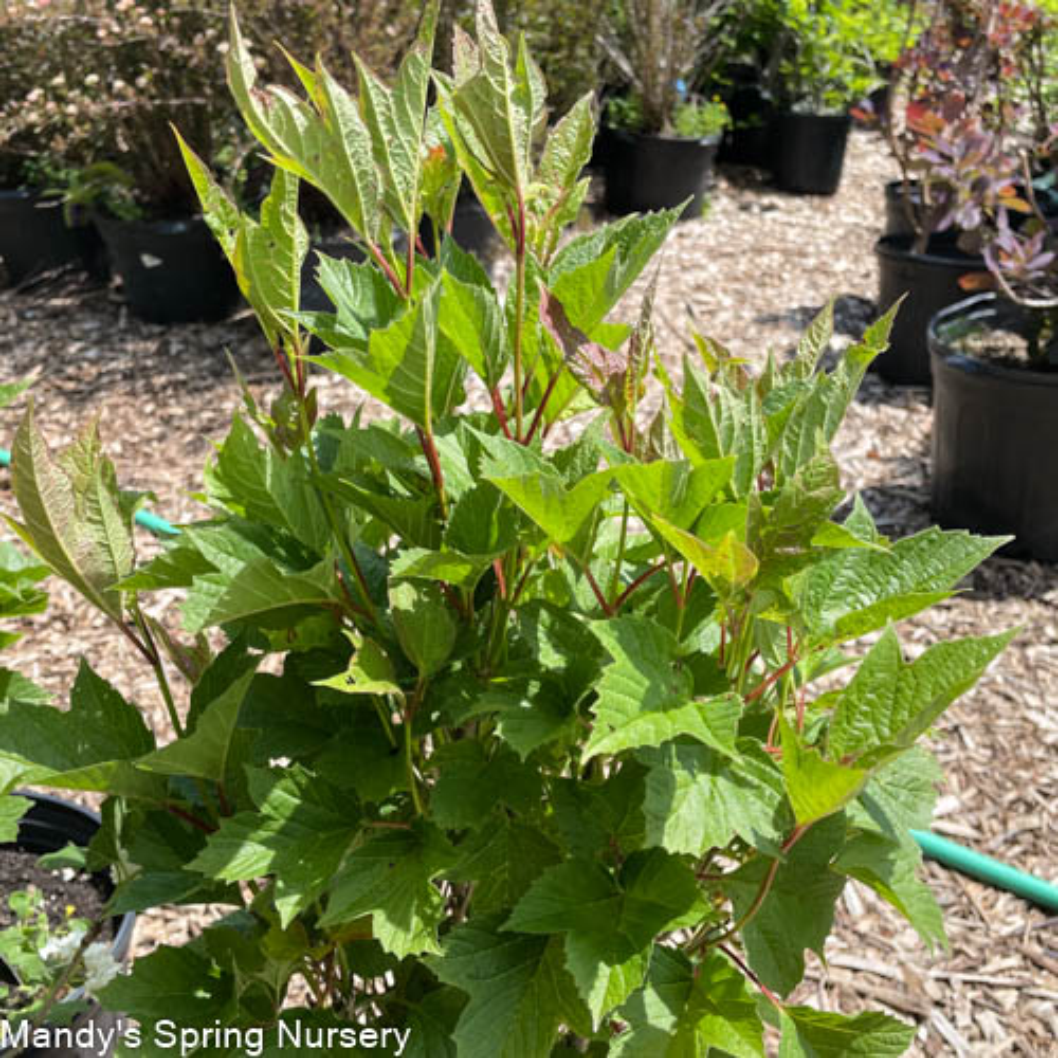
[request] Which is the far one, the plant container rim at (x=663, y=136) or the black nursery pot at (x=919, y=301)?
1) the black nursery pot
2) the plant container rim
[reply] 2)
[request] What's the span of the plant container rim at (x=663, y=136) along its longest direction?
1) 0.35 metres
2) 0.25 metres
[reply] 2)
